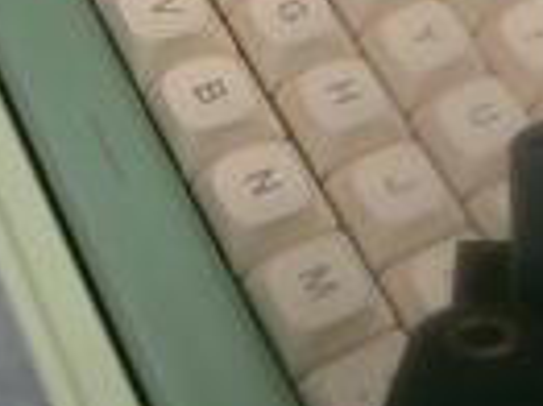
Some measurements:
Query: Answer this for the image: the point at (358, 31) closer to the camera than the point at (362, 341)?
a) No b) Yes
Result: a
Query: Determine whether the point at (321, 374) is positioned farther from the camera than the point at (416, 350).
a) Yes b) No
Result: a
Query: Please tell me the depth of the point at (68, 130) as seen from the camera.
a) 263 millimeters b) 151 millimeters
Result: b
Query: Between the point at (358, 31) and the point at (321, 374), what's the distance?
a) 111 millimeters b) 65 millimeters c) 39 millimeters d) 23 millimeters
Result: b
Query: Measure the straight-line distance from the point at (321, 196) to the point at (362, 341).
a) 12 millimeters b) 53 millimeters c) 26 millimeters
Result: c
Query: Estimate how far from the lens the point at (321, 196) is.
a) 147 millimeters b) 227 millimeters
Result: a
Query: how far the point at (416, 308) from the point at (68, 130)
a) 119 millimeters b) 60 millimeters c) 85 millimeters d) 43 millimeters
Result: b
